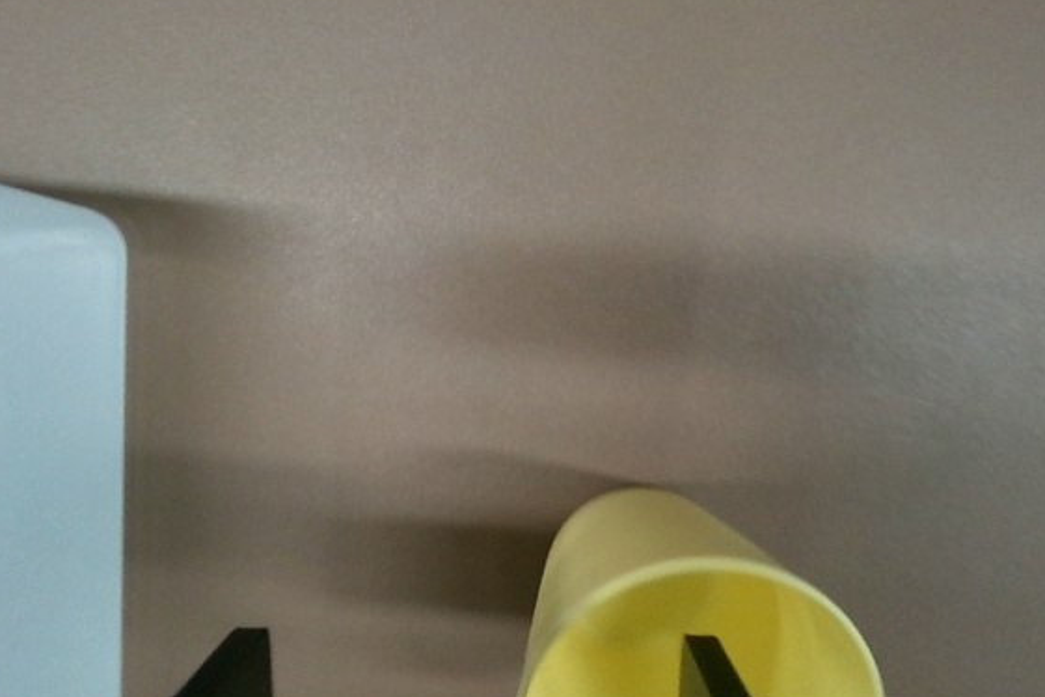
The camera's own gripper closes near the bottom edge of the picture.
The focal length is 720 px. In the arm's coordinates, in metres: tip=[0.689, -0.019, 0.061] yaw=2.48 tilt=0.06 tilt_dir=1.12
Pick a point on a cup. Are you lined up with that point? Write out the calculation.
Cup: at (665, 591)
Going straight down, the gripper lands at: (487, 566)
Error right in the picture ≈ 0.057 m
Error up in the picture ≈ -0.008 m
Picture right, in the arm's axes = (cos(yaw), sin(yaw)) = (cos(2.48), sin(2.48)) = (-0.789, 0.614)
Picture up, in the arm's axes = (-sin(yaw), cos(yaw)) = (-0.614, -0.789)
Move = error right × picture right + error up × picture up = 0.057 × (-0.789, 0.614) + (-0.008) × (-0.614, -0.789) = (-0.040, 0.041) m
New position = tip + move = (0.689, -0.019) + (-0.040, 0.041) = (0.649, 0.022) m
Length of the move = √((-0.040)² + 0.041²) = 0.057 m
Lined up (within 0.02 m)? 0.057 ≥ 0.02, so no
